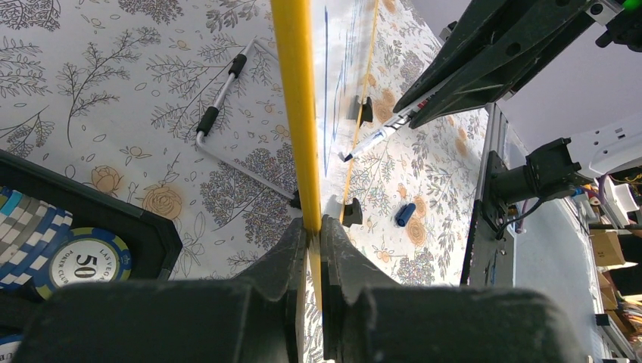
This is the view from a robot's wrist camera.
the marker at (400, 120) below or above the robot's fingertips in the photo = above
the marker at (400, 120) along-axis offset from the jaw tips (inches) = 4.1
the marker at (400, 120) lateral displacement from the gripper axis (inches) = 2.3 to the right
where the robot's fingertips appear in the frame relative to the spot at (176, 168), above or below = below
